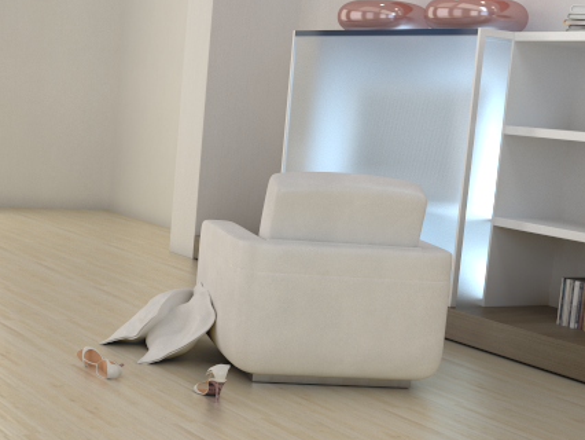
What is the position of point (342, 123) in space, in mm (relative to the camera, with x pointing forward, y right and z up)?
(7047, 283, 553)

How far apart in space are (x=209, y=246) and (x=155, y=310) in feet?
1.19

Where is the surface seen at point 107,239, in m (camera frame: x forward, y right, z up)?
(9.07, -1.39, -0.15)

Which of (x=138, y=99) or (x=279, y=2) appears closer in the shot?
(x=279, y=2)

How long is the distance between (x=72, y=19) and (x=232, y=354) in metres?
6.75

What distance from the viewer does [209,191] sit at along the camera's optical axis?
8.43 m

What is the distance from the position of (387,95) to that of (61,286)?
210cm

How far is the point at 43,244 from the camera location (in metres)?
8.51

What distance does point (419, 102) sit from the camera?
648cm

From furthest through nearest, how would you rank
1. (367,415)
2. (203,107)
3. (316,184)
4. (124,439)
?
(203,107), (316,184), (367,415), (124,439)

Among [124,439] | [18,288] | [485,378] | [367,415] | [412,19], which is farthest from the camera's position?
[412,19]

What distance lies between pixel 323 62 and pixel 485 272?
1.69m

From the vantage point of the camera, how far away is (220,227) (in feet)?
16.9

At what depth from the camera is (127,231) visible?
9.71m

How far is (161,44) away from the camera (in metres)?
10.4

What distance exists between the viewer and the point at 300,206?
482cm

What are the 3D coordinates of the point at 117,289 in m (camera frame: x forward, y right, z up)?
(6.85, -0.99, -0.39)

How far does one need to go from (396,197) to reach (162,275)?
2934 mm

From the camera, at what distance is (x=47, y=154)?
35.9ft

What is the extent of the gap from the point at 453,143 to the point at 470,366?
123 centimetres

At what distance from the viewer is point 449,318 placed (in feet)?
20.3

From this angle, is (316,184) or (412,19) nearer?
(316,184)
